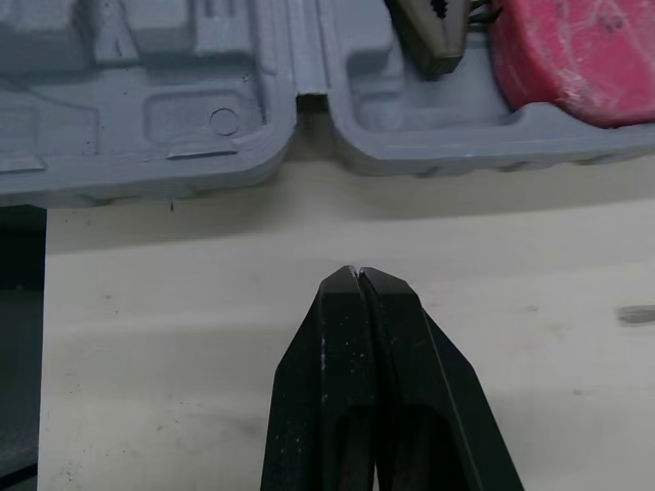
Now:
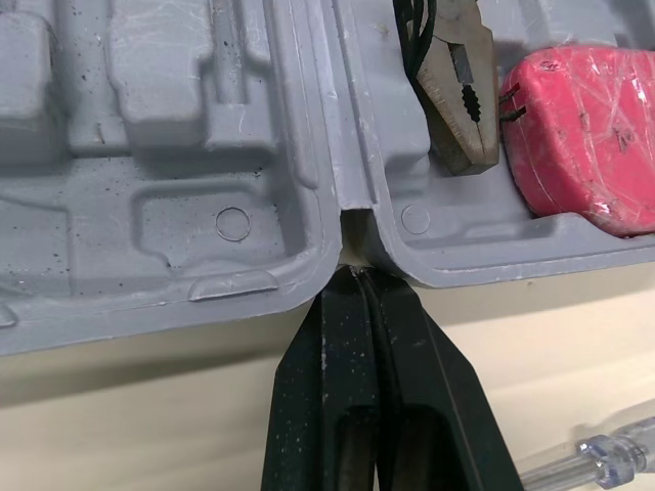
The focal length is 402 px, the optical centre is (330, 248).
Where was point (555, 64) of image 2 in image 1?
out of view
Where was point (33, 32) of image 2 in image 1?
out of view
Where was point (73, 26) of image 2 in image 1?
out of view
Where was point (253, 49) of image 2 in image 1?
out of view
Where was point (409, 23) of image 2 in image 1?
out of view
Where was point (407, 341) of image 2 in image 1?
on the gripper
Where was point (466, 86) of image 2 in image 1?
out of view
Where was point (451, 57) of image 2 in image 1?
out of view
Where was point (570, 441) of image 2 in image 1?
out of view
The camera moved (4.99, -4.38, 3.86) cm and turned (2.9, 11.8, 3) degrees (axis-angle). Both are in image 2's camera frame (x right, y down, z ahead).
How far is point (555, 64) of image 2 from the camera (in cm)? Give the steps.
In image 1: out of view, so can't triangulate
Depth ≈ 11.2 cm
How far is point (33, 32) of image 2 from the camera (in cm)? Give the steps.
In image 1: out of view, so can't triangulate
Depth ≈ 7.7 cm
